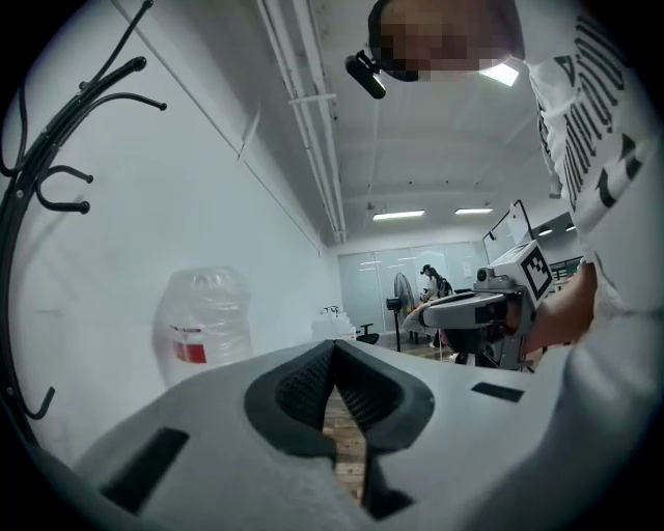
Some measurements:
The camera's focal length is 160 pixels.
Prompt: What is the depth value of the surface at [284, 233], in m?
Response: Approx. 1.518 m

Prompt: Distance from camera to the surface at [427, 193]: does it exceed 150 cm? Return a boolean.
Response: True

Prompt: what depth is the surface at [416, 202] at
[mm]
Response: Approx. 3463 mm

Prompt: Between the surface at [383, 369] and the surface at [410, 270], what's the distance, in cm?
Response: Approx. 407.1 cm

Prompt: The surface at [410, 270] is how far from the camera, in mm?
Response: Approx. 3660 mm

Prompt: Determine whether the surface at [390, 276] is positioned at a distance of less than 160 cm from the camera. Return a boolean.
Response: False

